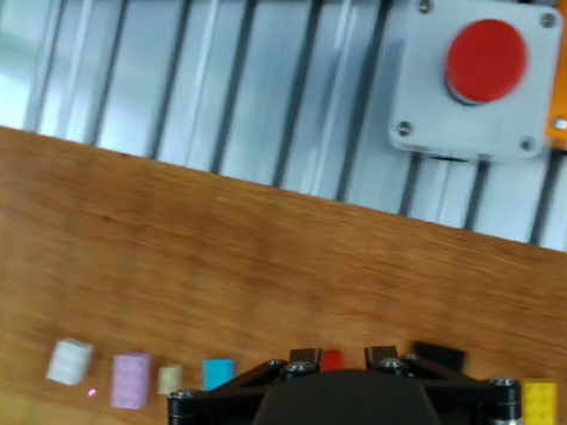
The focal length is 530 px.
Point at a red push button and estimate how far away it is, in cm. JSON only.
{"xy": [484, 59], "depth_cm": 22.4}
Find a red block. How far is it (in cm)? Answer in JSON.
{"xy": [333, 359], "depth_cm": 32.1}
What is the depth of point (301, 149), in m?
0.329
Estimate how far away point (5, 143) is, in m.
0.338
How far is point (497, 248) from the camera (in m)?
0.321
